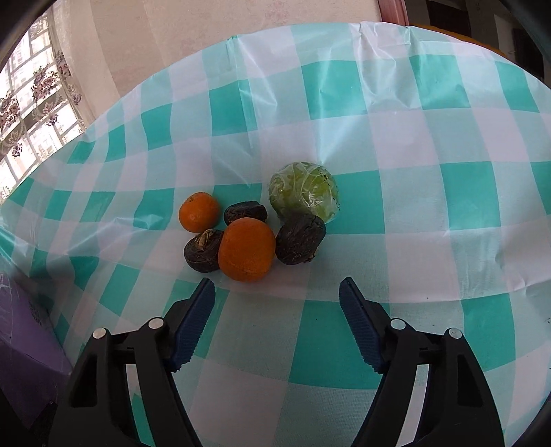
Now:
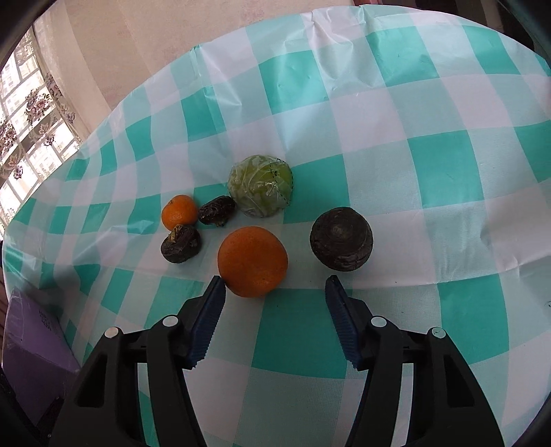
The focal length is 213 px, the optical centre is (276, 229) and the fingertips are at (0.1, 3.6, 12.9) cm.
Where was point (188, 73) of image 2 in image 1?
[222, 62]
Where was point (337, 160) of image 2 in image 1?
[372, 176]
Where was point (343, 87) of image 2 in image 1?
[382, 103]
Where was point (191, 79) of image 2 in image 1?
[224, 70]
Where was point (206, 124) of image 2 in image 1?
[236, 119]
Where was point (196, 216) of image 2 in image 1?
[221, 217]
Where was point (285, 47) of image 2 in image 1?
[330, 54]
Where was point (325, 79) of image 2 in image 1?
[365, 93]
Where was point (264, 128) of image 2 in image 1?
[299, 132]
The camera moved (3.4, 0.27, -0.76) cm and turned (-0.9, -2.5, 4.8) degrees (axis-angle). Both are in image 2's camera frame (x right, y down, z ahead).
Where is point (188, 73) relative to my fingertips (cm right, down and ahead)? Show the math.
Match in image 1: (222, 62)
Lens distortion: too large to triangulate
Depth by eye ~ 17.7 cm
Right of the camera ~ -9.9 cm
Down from the camera ~ -17.6 cm
Offset = (right, down, depth) - fingertips = (-9.9, -17.6, 17.7) - (0.1, 3.6, 12.9) = (-10.0, -21.2, 4.8) cm
If I closed now, would that point be between the fingertips? no
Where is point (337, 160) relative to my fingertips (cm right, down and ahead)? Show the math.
Match in image 1: (372, 176)
Lens distortion: too large to triangulate
Depth by eye ~ 17.0 cm
Right of the camera ~ 5.2 cm
Down from the camera ~ -5.9 cm
Offset = (right, down, depth) - fingertips = (5.2, -5.9, 17.0) - (0.1, 3.6, 12.9) = (5.1, -9.5, 4.1) cm
If I closed now, would that point be between the fingertips? no
